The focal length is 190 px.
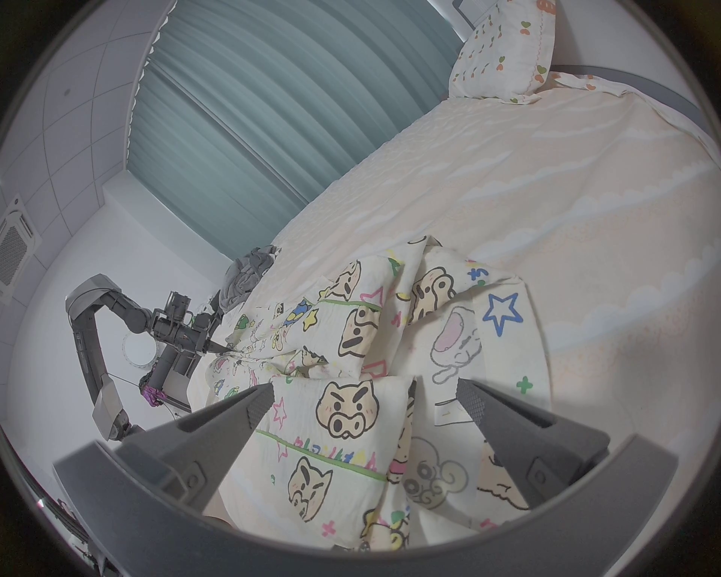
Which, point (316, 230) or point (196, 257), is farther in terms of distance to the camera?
point (196, 257)

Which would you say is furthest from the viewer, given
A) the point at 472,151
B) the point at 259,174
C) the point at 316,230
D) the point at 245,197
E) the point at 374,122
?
the point at 245,197

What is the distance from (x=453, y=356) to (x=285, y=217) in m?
2.022

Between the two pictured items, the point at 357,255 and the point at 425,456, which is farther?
the point at 357,255

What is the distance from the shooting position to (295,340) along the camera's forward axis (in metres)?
0.184

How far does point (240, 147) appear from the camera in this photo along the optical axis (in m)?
1.252

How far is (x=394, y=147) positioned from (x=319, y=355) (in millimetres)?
765

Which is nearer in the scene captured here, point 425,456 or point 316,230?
point 425,456

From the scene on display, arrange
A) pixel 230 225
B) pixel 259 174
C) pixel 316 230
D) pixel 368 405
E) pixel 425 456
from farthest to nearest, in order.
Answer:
pixel 230 225, pixel 259 174, pixel 316 230, pixel 368 405, pixel 425 456

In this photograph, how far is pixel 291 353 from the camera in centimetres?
22.2

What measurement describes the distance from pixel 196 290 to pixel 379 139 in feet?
8.903

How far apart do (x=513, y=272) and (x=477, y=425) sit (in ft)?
0.306

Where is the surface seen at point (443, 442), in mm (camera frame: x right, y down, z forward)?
(43, 79, 80)

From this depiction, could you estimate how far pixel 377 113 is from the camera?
1009mm

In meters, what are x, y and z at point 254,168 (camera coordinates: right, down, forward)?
(-0.930, -1.073, 1.411)

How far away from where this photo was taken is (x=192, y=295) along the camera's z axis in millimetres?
2060

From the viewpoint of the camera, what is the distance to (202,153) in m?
1.267

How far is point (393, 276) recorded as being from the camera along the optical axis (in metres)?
0.130

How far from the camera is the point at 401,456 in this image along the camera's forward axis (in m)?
0.083

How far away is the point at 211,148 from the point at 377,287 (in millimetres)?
2187

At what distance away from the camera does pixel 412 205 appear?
24.2cm

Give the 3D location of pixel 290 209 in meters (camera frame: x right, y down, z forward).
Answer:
(-0.668, -0.777, 1.724)

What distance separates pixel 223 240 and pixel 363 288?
2.825m
